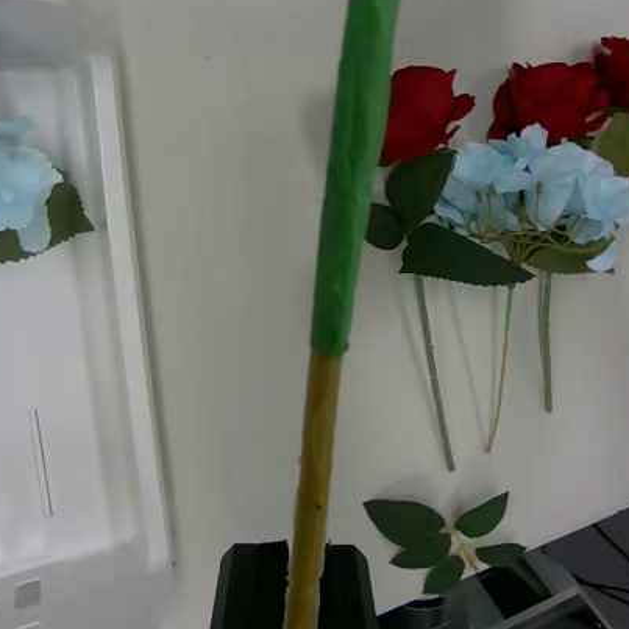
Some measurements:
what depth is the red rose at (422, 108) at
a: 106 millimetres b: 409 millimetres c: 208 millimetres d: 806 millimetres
b
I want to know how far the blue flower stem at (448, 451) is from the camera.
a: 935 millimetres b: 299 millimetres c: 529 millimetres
c
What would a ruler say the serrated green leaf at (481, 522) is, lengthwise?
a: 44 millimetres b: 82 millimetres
a
